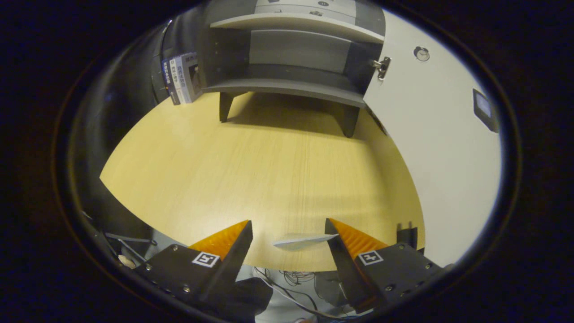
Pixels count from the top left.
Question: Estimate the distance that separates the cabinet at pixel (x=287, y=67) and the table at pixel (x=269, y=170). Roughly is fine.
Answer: 37 centimetres

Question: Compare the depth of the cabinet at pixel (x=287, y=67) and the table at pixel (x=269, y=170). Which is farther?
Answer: The cabinet

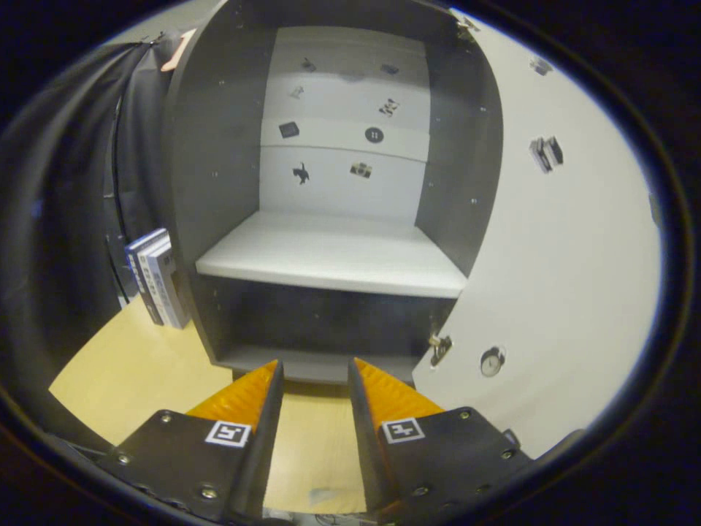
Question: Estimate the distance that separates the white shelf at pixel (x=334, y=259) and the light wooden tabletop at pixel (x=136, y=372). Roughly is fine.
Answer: 52 centimetres

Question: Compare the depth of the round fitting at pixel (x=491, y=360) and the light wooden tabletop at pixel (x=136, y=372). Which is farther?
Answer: The light wooden tabletop

